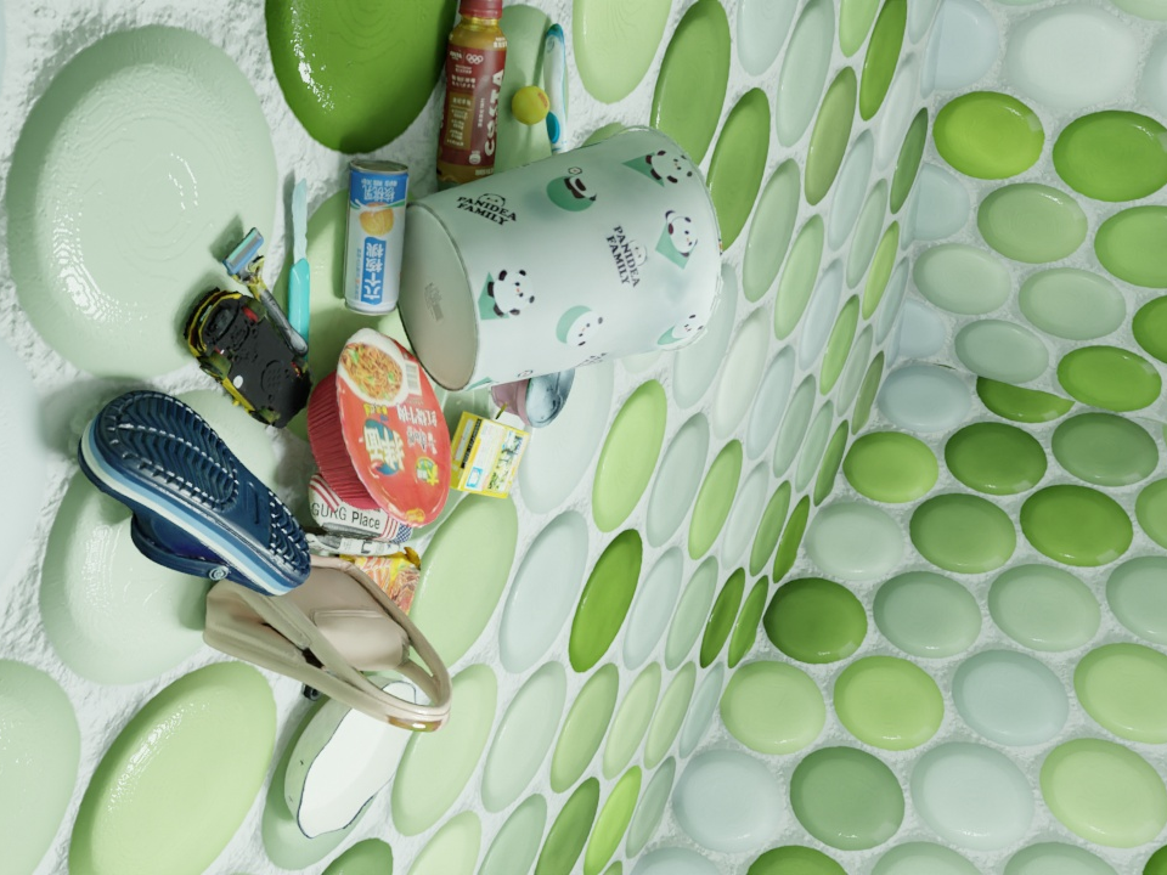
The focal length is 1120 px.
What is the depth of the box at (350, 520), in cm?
111.5
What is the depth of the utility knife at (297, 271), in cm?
99.5
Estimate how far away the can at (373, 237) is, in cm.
102.4
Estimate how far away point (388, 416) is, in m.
1.03
